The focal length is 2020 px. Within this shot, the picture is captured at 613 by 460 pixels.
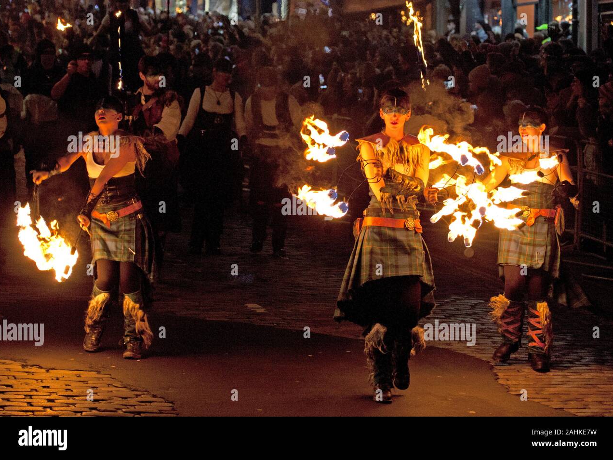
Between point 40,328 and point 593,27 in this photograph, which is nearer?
point 40,328

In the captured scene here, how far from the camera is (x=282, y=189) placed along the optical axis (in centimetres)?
2487

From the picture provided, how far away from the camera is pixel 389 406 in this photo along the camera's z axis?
12.6m

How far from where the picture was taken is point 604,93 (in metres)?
22.1

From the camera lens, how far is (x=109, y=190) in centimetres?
1500

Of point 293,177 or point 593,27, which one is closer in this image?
point 293,177

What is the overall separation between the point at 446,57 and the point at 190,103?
400 inches

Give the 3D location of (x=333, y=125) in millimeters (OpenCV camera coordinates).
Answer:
(393, -1541, 29664)

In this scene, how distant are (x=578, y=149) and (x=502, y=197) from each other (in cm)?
958

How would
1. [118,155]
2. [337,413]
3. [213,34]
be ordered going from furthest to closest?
1. [213,34]
2. [118,155]
3. [337,413]

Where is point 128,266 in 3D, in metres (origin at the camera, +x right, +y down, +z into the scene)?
(-1.33, 0.28, 15.10)

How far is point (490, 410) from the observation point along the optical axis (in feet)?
41.3

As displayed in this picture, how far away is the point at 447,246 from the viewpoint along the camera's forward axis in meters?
27.4

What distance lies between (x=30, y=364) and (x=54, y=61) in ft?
40.4

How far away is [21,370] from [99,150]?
198 cm

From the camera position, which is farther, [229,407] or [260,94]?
[260,94]

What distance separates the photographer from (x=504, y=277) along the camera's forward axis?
612 inches

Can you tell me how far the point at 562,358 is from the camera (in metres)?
15.8

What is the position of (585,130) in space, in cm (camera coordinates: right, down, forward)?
(326, -116, 2356)

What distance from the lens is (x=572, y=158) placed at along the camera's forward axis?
25.0 meters

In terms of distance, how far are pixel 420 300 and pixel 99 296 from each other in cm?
279

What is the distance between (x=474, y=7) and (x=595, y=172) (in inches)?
1339

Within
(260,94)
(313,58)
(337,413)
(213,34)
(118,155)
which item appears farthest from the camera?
(213,34)
